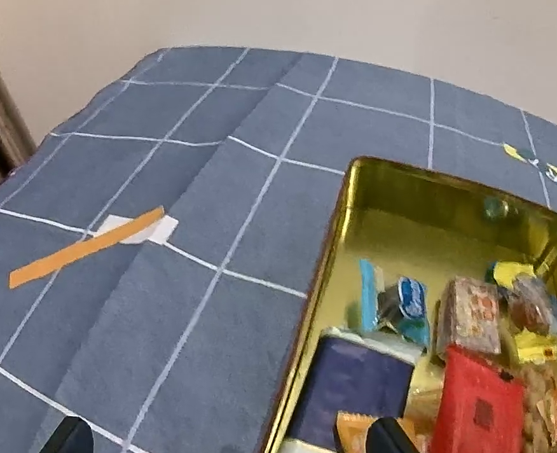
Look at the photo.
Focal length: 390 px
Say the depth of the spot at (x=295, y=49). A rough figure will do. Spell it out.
five hundred fifteen millimetres

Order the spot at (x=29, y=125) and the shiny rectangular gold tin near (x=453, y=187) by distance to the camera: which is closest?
the shiny rectangular gold tin near (x=453, y=187)

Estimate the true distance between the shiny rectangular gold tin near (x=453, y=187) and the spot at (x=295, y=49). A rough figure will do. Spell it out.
three hundred fifty-six millimetres

